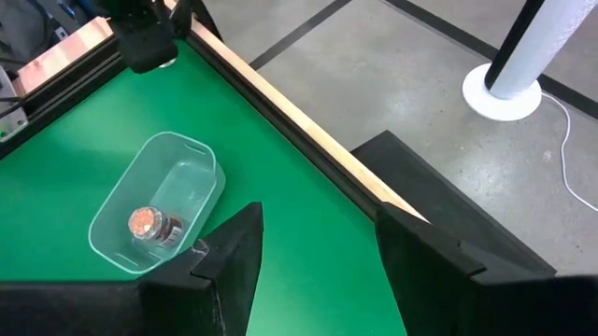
How far away does point <391, 175> sit from the point where this was shot? A rough figure will do.
I'd estimate 72 centimetres.
How far does point <83, 95> lie from the point of view of this shot? A rough figure will do.
Roughly 52 centimetres from the viewpoint.
Between point <538, 85> and point <410, 184>, what's the distance? A rough figure will do.
My estimate is 104 centimetres.
depth check: point <538, 85> vs point <156, 124>, which is farther
Looks like point <538, 85>.
So how far away from us is point <477, 36> in this picture? A rough figure will do.
145 centimetres from the camera.
